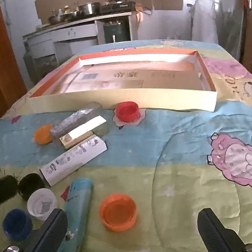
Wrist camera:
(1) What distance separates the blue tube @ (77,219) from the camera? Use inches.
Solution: 5.2
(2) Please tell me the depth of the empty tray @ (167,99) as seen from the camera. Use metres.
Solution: 0.246
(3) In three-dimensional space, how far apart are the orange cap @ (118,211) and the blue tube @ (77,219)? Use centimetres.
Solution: 3.5
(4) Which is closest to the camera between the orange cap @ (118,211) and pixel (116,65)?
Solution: orange cap @ (118,211)
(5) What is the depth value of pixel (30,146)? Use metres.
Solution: 0.235
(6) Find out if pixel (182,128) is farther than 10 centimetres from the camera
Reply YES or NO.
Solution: YES.
